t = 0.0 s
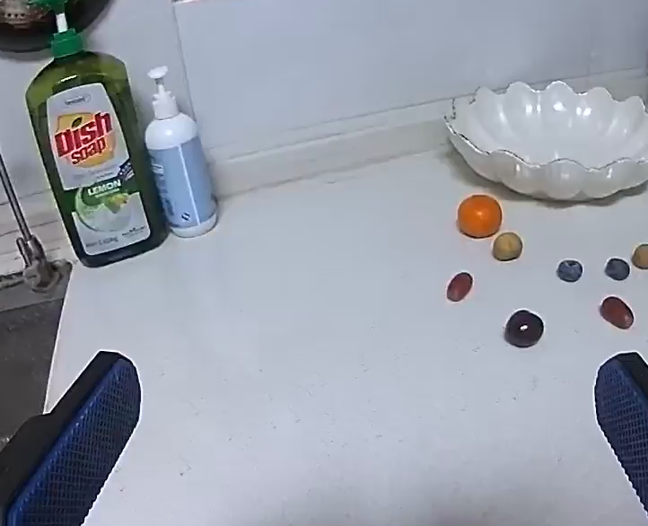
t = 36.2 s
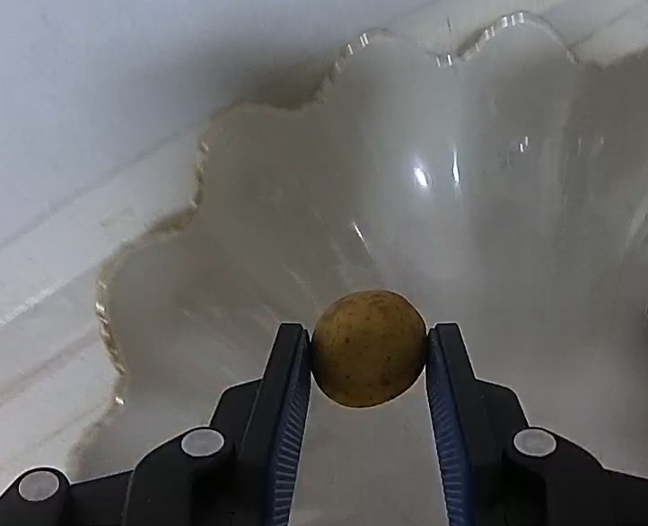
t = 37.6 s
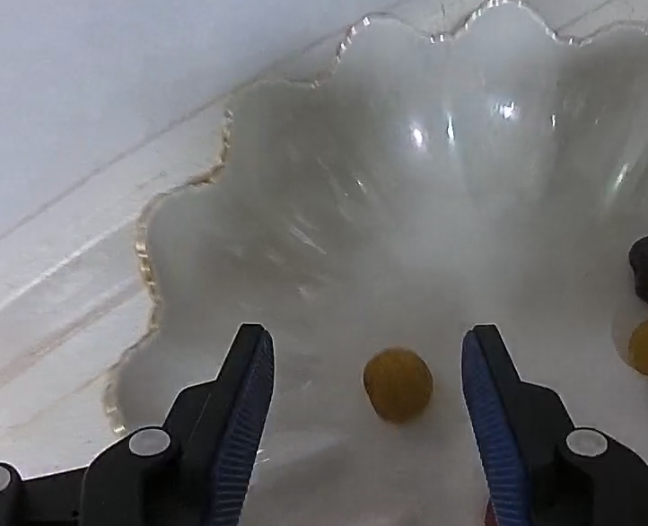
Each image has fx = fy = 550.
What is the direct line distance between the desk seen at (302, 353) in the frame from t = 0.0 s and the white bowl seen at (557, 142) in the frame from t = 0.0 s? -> 46.9 centimetres
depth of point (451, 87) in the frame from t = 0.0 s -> 70.9 centimetres
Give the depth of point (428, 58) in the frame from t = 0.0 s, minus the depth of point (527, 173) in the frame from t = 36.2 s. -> 46.9 centimetres
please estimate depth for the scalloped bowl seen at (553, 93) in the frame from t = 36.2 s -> 19.7 centimetres
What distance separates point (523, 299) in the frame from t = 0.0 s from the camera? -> 44.7 centimetres
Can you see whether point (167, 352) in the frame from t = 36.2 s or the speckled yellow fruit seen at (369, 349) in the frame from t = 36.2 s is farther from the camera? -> Point (167, 352) in the frame from t = 36.2 s
